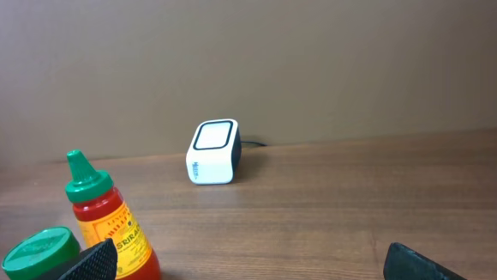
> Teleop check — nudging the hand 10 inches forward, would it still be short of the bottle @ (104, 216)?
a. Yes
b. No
b
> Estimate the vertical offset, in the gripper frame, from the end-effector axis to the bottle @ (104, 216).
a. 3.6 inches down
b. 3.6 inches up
a
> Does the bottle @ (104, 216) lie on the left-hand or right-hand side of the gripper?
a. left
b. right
a
